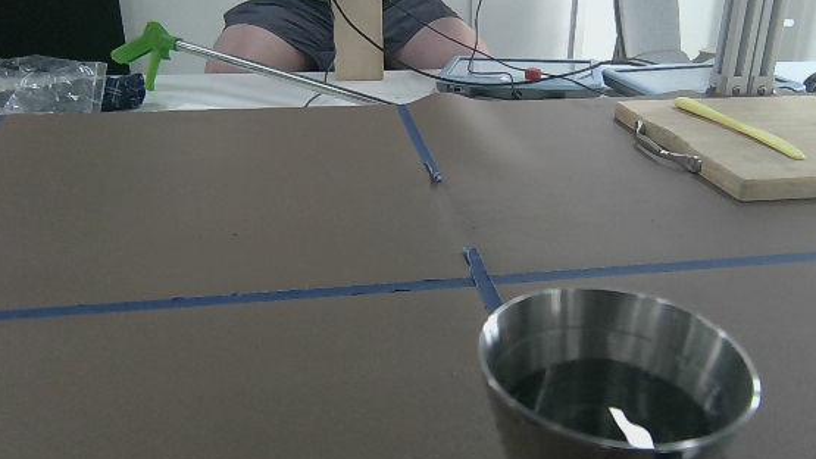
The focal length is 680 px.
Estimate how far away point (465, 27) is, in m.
1.568
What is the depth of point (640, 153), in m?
0.601
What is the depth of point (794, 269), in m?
0.401
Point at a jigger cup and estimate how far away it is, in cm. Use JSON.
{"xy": [621, 395], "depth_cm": 13.7}
